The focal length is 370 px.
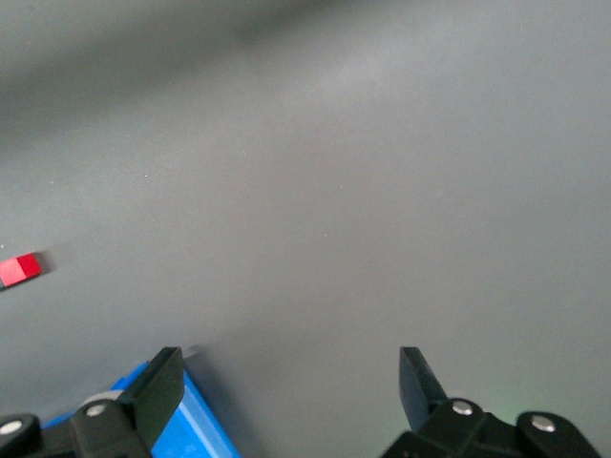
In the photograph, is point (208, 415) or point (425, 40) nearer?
point (425, 40)

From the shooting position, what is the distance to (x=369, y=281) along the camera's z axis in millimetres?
606

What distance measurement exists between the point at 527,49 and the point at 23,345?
36.80 inches

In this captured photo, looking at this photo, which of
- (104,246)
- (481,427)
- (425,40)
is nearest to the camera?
(481,427)

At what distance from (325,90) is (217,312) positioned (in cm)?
39.3

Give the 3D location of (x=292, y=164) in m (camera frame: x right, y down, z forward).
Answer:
(-0.024, -0.101, 0.569)

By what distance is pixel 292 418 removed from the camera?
0.651 metres

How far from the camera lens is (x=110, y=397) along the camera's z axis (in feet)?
1.735

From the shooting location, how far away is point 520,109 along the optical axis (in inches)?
22.03

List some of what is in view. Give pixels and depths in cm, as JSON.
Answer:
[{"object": "red cube", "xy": [19, 271], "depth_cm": 56.9}]

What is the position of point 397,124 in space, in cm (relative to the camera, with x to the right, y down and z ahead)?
(13.6, -16.1, 56.1)

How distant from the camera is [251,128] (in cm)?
55.9

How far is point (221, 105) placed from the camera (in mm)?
552

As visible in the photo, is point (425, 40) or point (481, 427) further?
point (425, 40)

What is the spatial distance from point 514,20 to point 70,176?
70.9 cm

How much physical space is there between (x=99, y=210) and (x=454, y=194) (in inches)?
22.08

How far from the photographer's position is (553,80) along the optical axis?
1.813 ft

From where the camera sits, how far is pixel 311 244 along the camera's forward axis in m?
0.593
